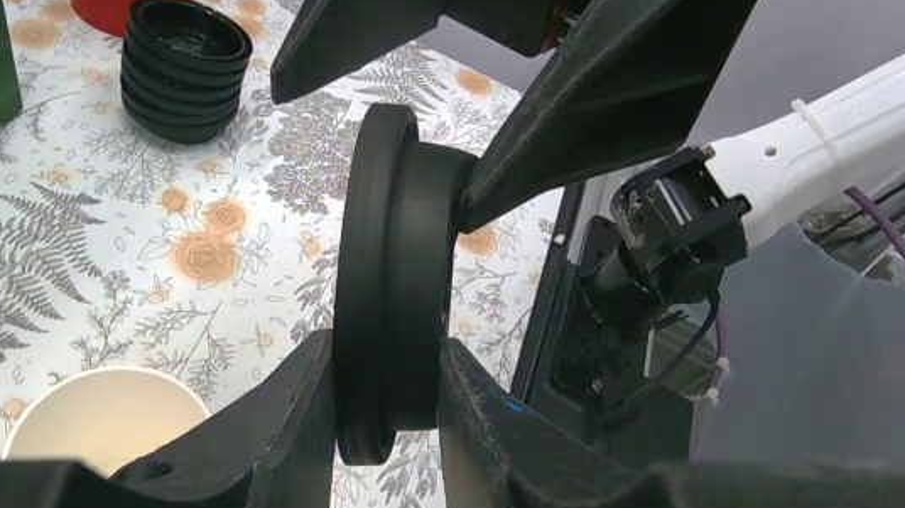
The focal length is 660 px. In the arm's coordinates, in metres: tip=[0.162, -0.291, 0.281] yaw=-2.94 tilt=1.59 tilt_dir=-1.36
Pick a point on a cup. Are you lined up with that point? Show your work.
Cup: pixel (107, 416)
Spot straight below the gripper: (385, 349)
Error right in the picture: about -0.083 m
Error up in the picture: about 0.070 m (measured parallel to the ground, though from here the point appears below the landing spot)
Picture right, in the arm's axes = (cos(yaw), sin(yaw)) = (cos(-2.94), sin(-2.94)) = (-0.980, -0.200)
Picture up, in the arm's axes = (-sin(yaw), cos(yaw)) = (0.200, -0.980)
Move = error right * picture right + error up * picture up = -0.083 * (-0.980, -0.200) + 0.070 * (0.200, -0.980) = (0.095, -0.052) m
New position = tip + move = (0.162, -0.291) + (0.095, -0.052) = (0.257, -0.343) m
Length of the move = sqrt(0.095^2 + (-0.052)^2) = 0.108 m
Lined up (within 0.02 m)? 0.108 >= 0.02, so no
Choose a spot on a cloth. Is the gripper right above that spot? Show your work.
Cloth: pixel (76, 245)
Spot straight below the gripper: (385, 349)
Error right in the picture: about -0.143 m
Error up in the picture: about 0.214 m
Picture right, in the arm's axes = (cos(yaw), sin(yaw)) = (cos(-2.94), sin(-2.94)) = (-0.980, -0.200)
Picture up, in the arm's axes = (-sin(yaw), cos(yaw)) = (0.200, -0.980)
Move = error right * picture right + error up * picture up = -0.143 * (-0.980, -0.200) + 0.214 * (0.200, -0.980) = (0.183, -0.181) m
New position = tip + move = (0.162, -0.291) + (0.183, -0.181) = (0.345, -0.472) m
Length of the move = sqrt(0.183^2 + (-0.181)^2) = 0.257 m
Lined up (within 0.02 m)? 0.257 >= 0.02, so no
